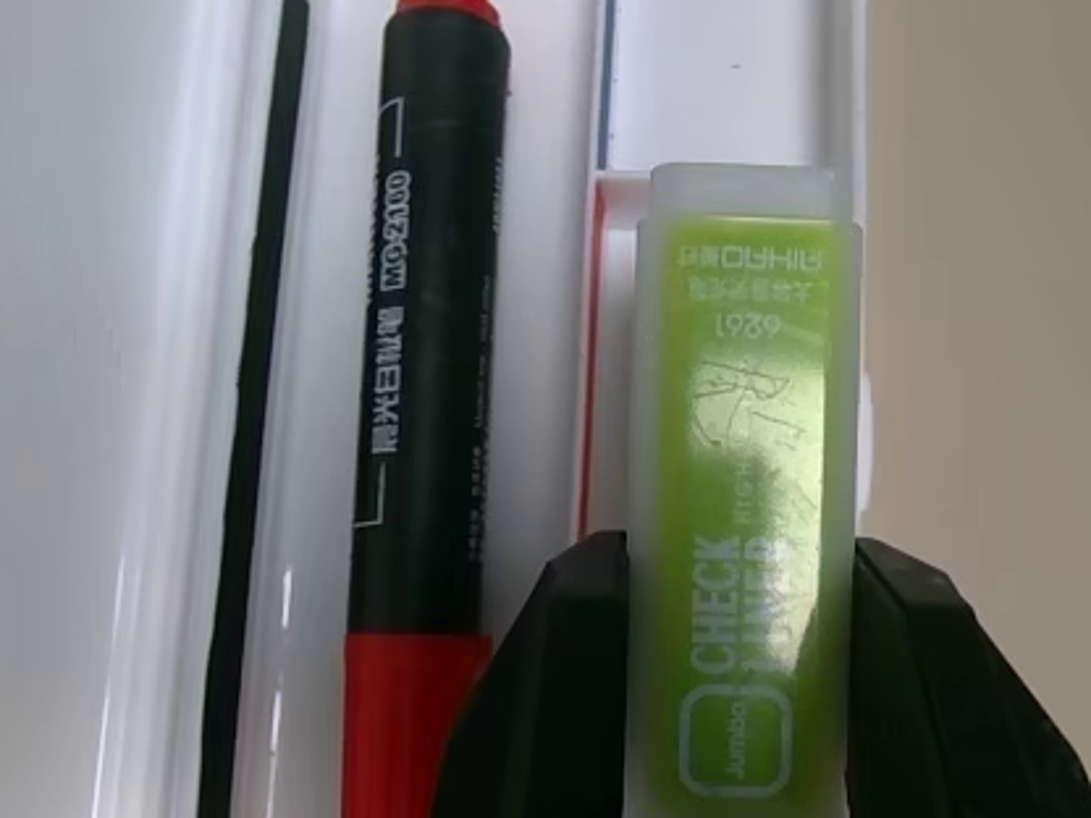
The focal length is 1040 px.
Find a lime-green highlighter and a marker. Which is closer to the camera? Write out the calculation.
Lime-green highlighter: pixel (746, 347), depth: about 10.9 cm
Marker: pixel (418, 648), depth: about 13.4 cm
Depths: 10.9 < 13.4
Closer: lime-green highlighter
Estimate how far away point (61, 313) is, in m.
0.128
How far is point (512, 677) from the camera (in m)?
0.089
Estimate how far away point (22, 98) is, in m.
0.124
